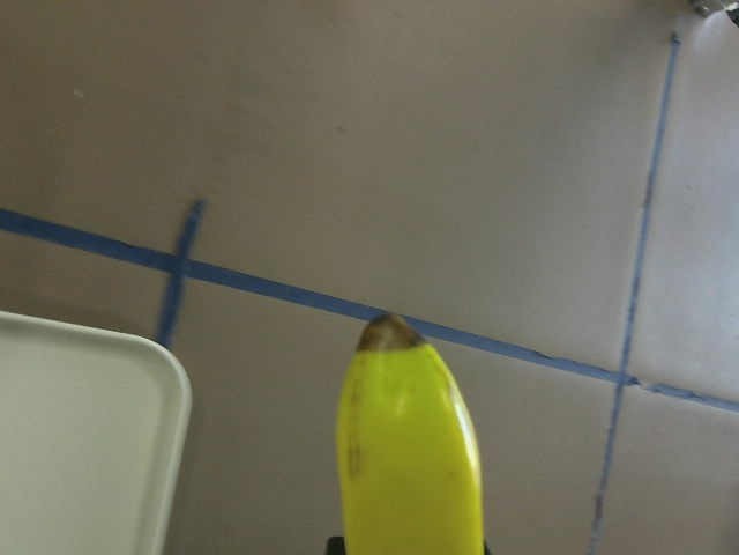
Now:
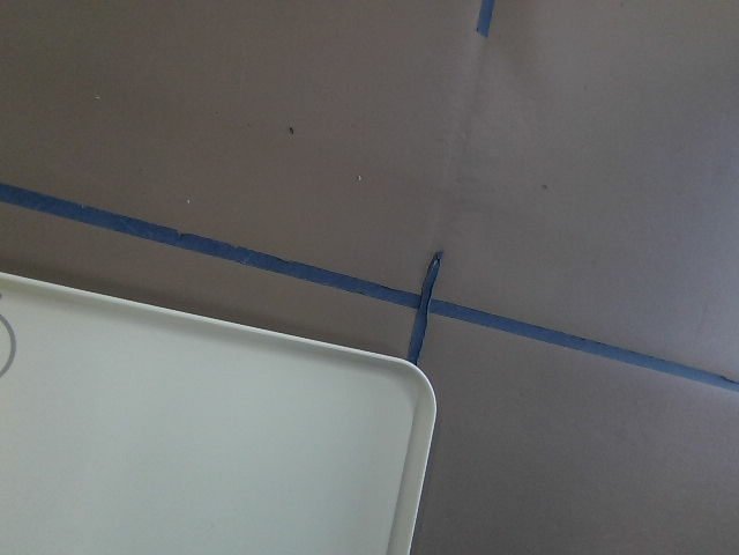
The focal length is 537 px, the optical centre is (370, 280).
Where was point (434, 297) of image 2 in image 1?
[193, 258]
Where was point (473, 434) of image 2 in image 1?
[241, 422]
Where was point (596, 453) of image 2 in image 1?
hidden
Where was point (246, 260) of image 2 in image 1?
out of view
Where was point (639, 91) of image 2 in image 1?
[467, 30]
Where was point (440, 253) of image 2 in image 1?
[201, 203]
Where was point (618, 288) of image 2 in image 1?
[428, 254]
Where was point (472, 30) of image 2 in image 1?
out of view
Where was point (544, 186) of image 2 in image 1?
[345, 131]
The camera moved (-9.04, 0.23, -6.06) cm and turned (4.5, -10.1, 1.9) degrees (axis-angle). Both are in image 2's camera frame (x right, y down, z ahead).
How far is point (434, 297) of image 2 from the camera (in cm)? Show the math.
Match in image 1: (193, 258)
Lens distortion: small
With the camera's turn undone = (193, 258) rotated by (-4.5, 10.1, -1.9) degrees = (293, 304)
Shift in x = 293 - 434 = -141 px
Pixels from centre = 293 - 370 = -77 px
Depth = (focal length × move right - pixels from centre × move ahead) / shift = (537 × (-9.04) - (-77) × (-6.06)) / (-141) = (-4854.48 - 466.62) / (-141) = -5321.1 / (-141) = 37.7 cm
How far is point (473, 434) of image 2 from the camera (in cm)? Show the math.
Match in image 1: (241, 422)
Lens distortion: small
With the camera's turn undone = (241, 422) rotated by (-4.5, 10.1, -1.9) degrees = (342, 467)
Shift in x = 342 - 473 = -131 px
Pixels from centre = 342 - 370 = -28 px
Depth = (focal length × move right - pixels from centre × move ahead) / shift = (537 × (-9.04) - (-28) × (-6.06)) / (-131) = (-4854.48 - 169.68) / (-131) = -5024.16 / (-131) = 38.4 cm
